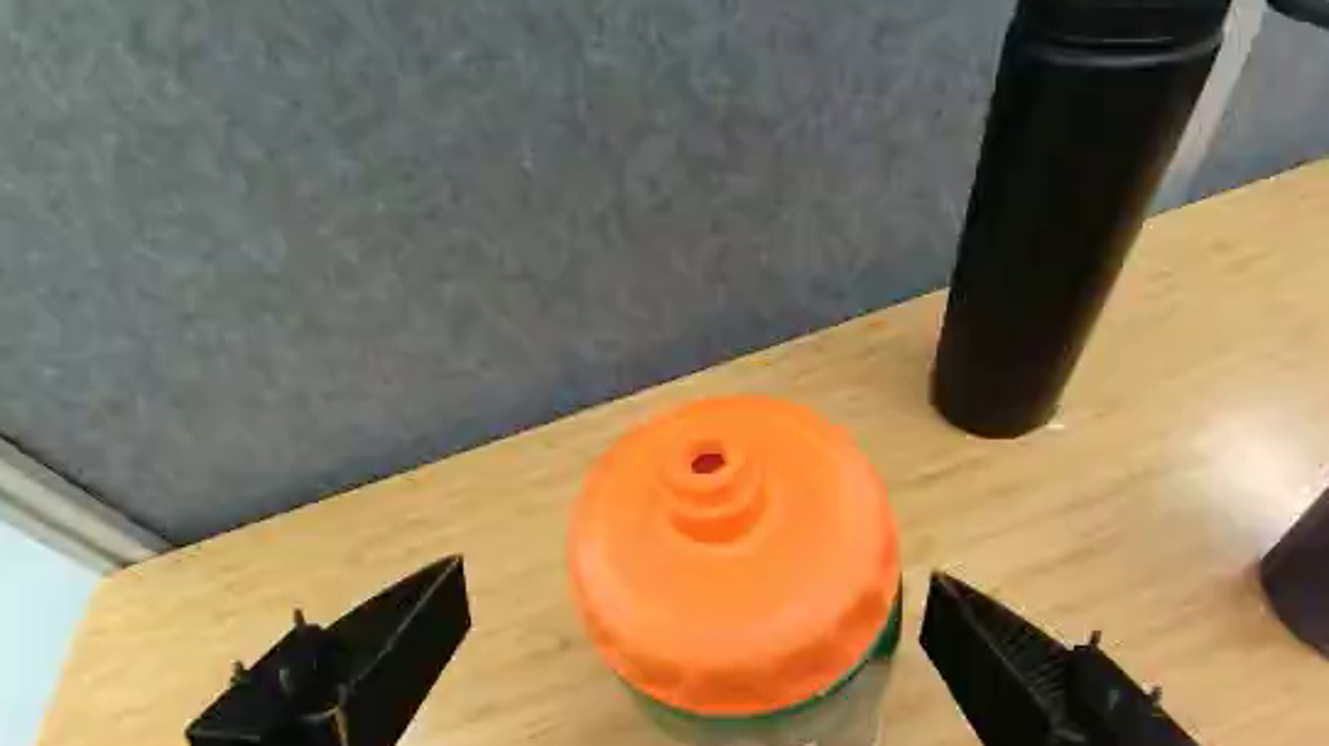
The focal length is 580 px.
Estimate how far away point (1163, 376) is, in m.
0.36
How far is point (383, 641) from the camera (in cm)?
13.6
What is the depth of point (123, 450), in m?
0.37
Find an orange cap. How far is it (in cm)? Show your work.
Pixel: (734, 570)
Edge pixels: (574, 588), (891, 524)
Size in the image = sqrt((891 - 574)^2 + (588 - 524)^2) = 323 px
Real size ≈ 6.3 cm
Distance = focal length * real size / size in the image = 580 * 6.3 / 323 = 11.3 cm
